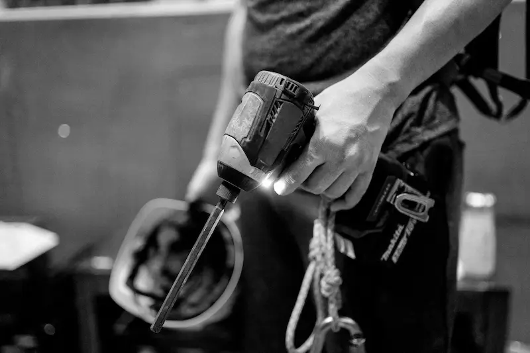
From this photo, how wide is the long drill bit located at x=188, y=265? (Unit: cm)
0.9 centimeters
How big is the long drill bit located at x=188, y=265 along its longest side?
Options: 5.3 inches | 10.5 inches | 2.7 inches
5.3 inches
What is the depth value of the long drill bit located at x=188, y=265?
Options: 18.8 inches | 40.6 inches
18.8 inches
